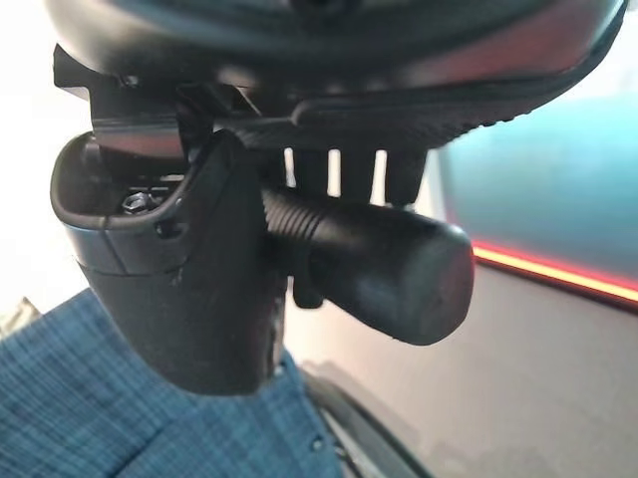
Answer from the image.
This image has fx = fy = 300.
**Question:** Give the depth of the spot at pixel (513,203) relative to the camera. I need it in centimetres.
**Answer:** approximately 92.0 cm

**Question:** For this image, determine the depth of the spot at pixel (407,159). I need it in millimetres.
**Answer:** approximately 102 mm

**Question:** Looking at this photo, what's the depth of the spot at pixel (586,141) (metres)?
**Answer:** approximately 0.698 m

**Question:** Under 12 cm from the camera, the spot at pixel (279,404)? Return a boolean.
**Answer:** false

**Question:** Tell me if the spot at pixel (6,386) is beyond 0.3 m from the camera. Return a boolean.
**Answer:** false

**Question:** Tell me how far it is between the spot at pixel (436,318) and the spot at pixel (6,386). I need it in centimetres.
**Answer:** approximately 19.5 cm

